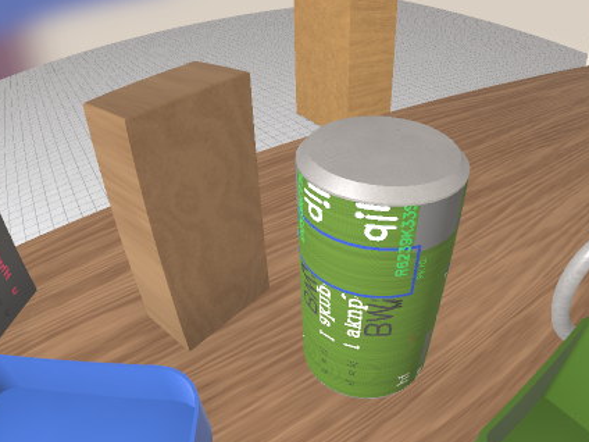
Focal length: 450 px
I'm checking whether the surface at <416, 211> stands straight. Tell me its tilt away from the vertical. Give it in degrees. 0
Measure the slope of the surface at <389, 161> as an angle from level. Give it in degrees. 0
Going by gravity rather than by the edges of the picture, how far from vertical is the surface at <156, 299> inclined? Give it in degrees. 0
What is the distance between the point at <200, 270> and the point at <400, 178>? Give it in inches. 5
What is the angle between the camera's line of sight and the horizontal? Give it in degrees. 36
